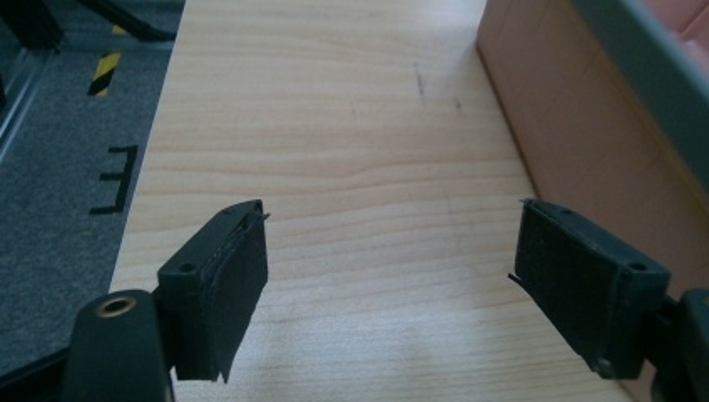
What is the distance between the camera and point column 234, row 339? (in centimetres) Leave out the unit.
7.7

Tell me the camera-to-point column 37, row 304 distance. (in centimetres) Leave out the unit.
74.8

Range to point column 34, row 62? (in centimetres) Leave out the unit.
110.2

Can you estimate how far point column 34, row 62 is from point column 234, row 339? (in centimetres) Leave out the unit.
147.2

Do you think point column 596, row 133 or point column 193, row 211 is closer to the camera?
point column 596, row 133

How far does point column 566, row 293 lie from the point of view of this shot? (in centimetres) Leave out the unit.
8.0

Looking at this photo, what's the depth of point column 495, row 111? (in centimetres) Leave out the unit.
21.7

